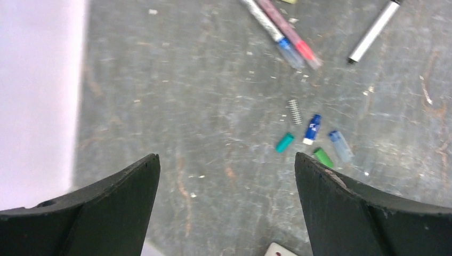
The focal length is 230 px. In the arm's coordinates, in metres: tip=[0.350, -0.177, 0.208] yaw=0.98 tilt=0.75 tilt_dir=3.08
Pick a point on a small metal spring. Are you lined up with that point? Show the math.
Small metal spring: pixel (297, 118)
Going straight down, the gripper lands at: (287, 109)
Gap right in the picture ≈ 0.014 m
Gap up in the picture ≈ -0.012 m
Picture right, in the arm's axes = (cos(yaw), sin(yaw)) = (cos(0.98), sin(0.98)) = (0.557, 0.830)
Picture up, in the arm's axes = (-sin(yaw), cos(yaw)) = (-0.830, 0.557)
Move = gap right × picture right + gap up × picture up = 0.014 × (0.557, 0.830) + (-0.012) × (-0.830, 0.557) = (0.018, 0.005) m
Target = tip + move = (0.350, -0.177) + (0.018, 0.005) = (0.368, -0.172) m
Length of the move = √(0.018² + 0.005²) = 0.019 m
Lined up (within 0.02 m)? 0.019 < 0.02, so yes
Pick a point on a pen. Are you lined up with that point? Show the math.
Pen: pixel (369, 34)
Going straight down, the gripper lands at: (287, 109)
Gap right in the picture ≈ 0.089 m
Gap up in the picture ≈ 0.092 m
Picture right, in the arm's axes = (cos(yaw), sin(yaw)) = (cos(0.98), sin(0.98)) = (0.557, 0.830)
Picture up, in the arm's axes = (-sin(yaw), cos(yaw)) = (-0.830, 0.557)
Move = gap right × picture right + gap up × picture up = 0.089 × (0.557, 0.830) + 0.092 × (-0.830, 0.557) = (-0.027, 0.125) m
Target = tip + move = (0.350, -0.177) + (-0.027, 0.125) = (0.323, -0.052) m
Length of the move = √((-0.027)² + 0.125²) = 0.128 m
Lined up (within 0.02 m)? 0.128 ≥ 0.02, so no
